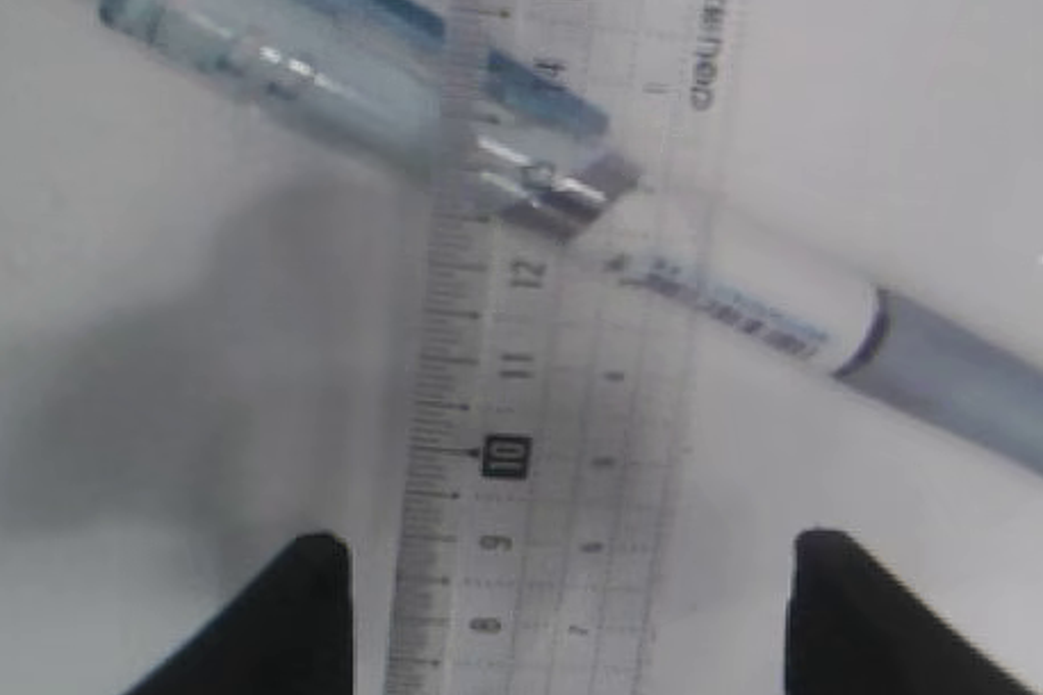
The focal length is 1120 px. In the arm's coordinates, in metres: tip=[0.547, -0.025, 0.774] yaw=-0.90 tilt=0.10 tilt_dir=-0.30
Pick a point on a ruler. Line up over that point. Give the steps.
Ruler: pixel (563, 402)
Spot straight below the gripper: (564, 562)
Error right in the image ≈ 0.000 m
Error up in the image ≈ 0.019 m
Image right, in the arm's axes = (cos(yaw), sin(yaw)) = (cos(-0.90), sin(-0.90)) = (0.622, -0.783)
Image up, in the arm's axes = (-sin(yaw), cos(yaw)) = (0.783, 0.622)
Move = error right × image right + error up × image up = 0.000 × (0.622, -0.783) + 0.019 × (0.783, 0.622) = (0.015, 0.012) m
New position = tip + move = (0.547, -0.025) + (0.015, 0.012) = (0.562, -0.013) m
Length of the move = √(0.015² + 0.012²) = 0.019 m
Already lined up (within 0.02 m)? 0.019 < 0.02, so yes
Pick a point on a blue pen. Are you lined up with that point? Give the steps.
Blue pen: pixel (597, 219)
Spot straight below the gripper: (564, 562)
Error right in the image ≈ 0.003 m
Error up in the image ≈ 0.041 m
Image right, in the arm's axes = (cos(yaw), sin(yaw)) = (cos(-0.90), sin(-0.90)) = (0.622, -0.783)
Image up, in the arm's axes = (-sin(yaw), cos(yaw)) = (0.783, 0.622)
Move = error right × image right + error up × image up = 0.003 × (0.622, -0.783) + 0.041 × (0.783, 0.622) = (0.034, 0.023) m
New position = tip + move = (0.547, -0.025) + (0.034, 0.023) = (0.581, -0.002) m
Length of the move = √(0.034² + 0.023²) = 0.041 m
Lined up (within 0.02 m)? 0.041 ≥ 0.02, so no
